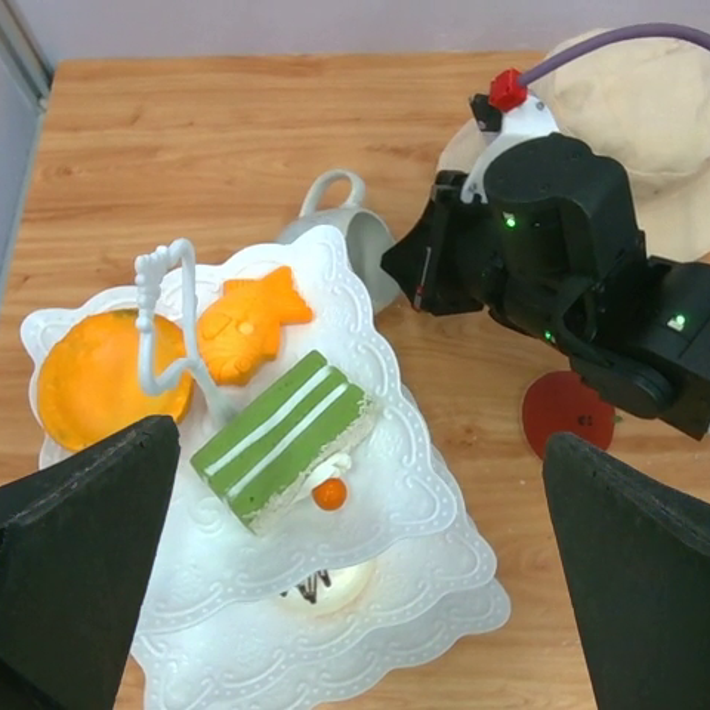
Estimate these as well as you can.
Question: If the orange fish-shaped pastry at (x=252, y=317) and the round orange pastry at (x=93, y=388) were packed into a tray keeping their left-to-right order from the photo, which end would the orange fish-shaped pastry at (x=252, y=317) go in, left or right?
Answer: right

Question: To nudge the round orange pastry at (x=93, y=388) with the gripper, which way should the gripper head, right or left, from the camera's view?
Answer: left

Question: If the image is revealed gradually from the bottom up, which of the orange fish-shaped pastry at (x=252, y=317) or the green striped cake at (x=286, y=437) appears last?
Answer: the orange fish-shaped pastry

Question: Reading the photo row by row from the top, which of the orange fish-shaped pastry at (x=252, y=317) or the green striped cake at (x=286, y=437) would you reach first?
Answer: the orange fish-shaped pastry

